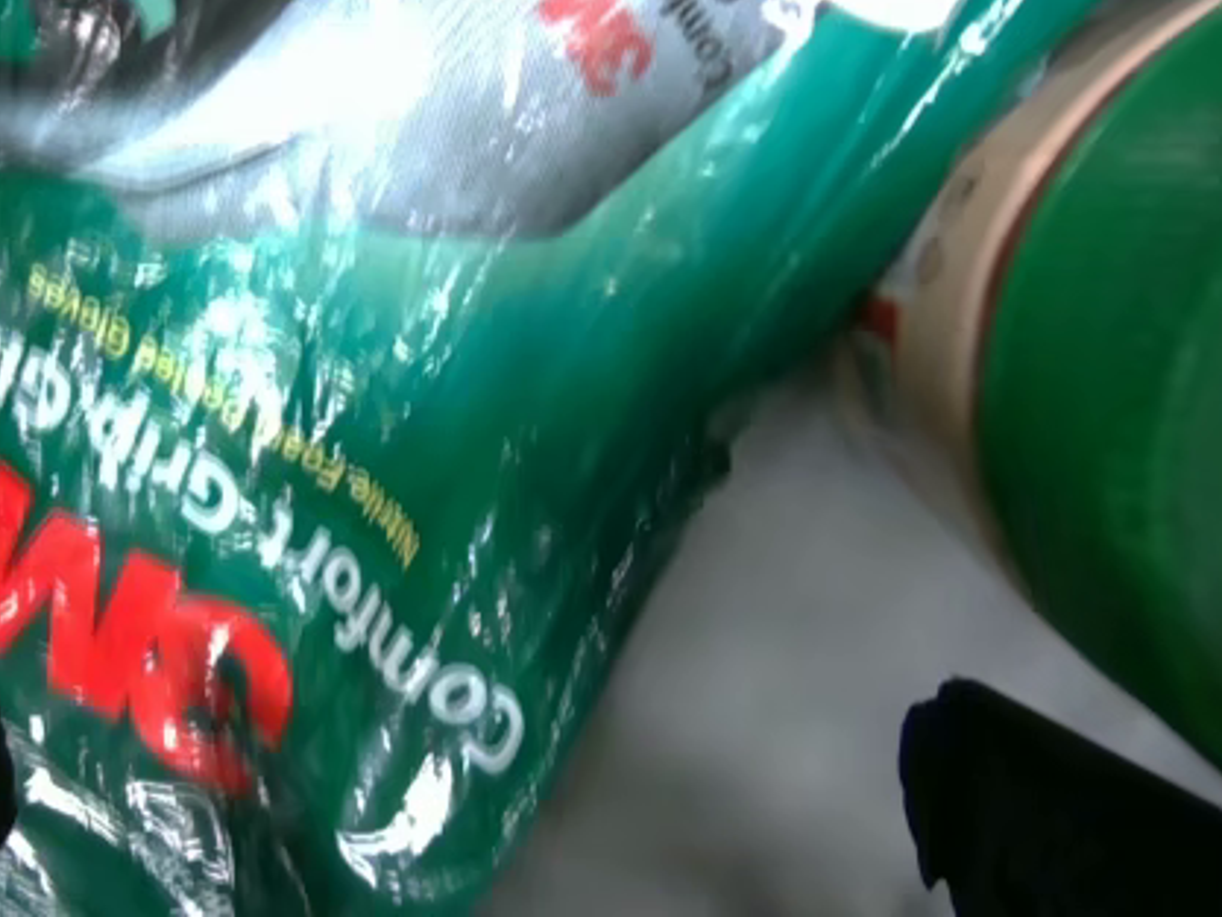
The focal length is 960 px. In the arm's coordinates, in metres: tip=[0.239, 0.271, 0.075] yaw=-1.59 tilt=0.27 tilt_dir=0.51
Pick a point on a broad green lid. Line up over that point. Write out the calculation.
Broad green lid: pixel (1202, 364)
Going straight down, the gripper lands at: (490, 624)
Offset right in the image ≈ 0.049 m
Offset up in the image ≈ 0.043 m
Image right, in the arm's axes = (cos(yaw), sin(yaw)) = (cos(-1.59), sin(-1.59)) = (-0.019, -1.000)
Image up, in the arm's axes = (-sin(yaw), cos(yaw)) = (1.000, -0.019)
Move = offset right × image right + offset up × image up = 0.049 × (-0.019, -1.000) + 0.043 × (1.000, -0.019) = (0.042, -0.050) m
Target = tip + move = (0.239, 0.271) + (0.042, -0.050) = (0.281, 0.221) m
Distance to move = √(0.042² + (-0.050)²) = 0.065 m
Lined up before the move (within 0.02 m)? 0.065 ≥ 0.02, so no
